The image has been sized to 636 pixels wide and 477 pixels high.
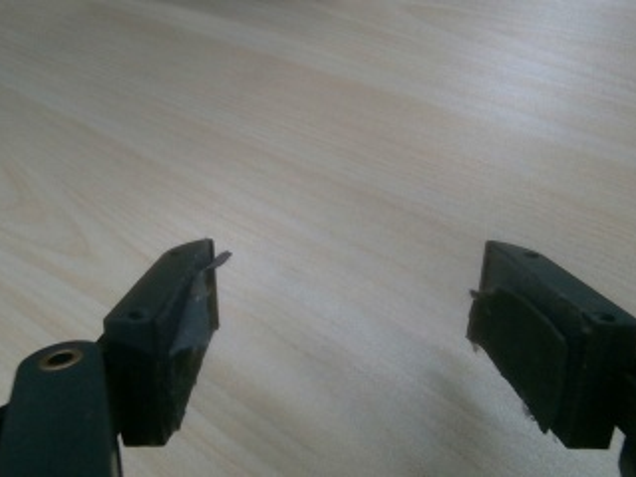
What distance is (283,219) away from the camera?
158 mm

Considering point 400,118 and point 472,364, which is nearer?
point 472,364

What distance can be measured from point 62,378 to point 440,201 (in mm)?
129

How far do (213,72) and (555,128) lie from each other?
0.506ft

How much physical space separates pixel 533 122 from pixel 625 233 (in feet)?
0.18

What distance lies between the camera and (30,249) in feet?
0.53

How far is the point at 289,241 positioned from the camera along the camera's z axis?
15.3 cm

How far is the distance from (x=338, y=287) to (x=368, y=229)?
0.081ft

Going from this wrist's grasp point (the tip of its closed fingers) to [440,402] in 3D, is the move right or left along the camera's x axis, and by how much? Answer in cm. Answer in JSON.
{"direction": "right", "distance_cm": 2.8}

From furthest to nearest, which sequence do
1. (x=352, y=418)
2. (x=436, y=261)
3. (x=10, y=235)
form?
(x=10, y=235) > (x=436, y=261) > (x=352, y=418)

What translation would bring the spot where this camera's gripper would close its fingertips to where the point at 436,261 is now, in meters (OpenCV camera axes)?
(0.033, 0.001, 0.031)

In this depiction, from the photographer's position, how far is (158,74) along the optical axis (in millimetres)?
214

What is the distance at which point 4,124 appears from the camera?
20.4 centimetres

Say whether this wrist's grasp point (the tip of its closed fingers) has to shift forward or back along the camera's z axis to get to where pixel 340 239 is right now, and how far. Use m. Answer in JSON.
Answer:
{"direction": "forward", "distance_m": 0.038}

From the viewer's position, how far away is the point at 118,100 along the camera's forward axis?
0.21 meters

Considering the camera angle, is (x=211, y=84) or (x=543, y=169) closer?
(x=543, y=169)

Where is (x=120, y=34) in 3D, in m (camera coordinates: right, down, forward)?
(-0.111, -0.114, 0.238)

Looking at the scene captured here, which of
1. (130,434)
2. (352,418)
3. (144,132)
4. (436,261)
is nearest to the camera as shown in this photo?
(130,434)

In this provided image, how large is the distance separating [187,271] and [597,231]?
13.3cm

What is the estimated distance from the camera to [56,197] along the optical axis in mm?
174

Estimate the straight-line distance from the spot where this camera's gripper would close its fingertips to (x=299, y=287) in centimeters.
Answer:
3.4

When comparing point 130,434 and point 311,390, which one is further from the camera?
point 311,390

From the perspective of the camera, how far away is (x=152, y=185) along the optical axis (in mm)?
173

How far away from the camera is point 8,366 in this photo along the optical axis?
13.6 cm

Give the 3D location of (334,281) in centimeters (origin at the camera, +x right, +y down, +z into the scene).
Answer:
(0.5, 1.4, 14.3)

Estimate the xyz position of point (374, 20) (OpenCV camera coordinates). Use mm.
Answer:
(29, -112, 221)

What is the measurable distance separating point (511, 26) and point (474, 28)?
1.7cm
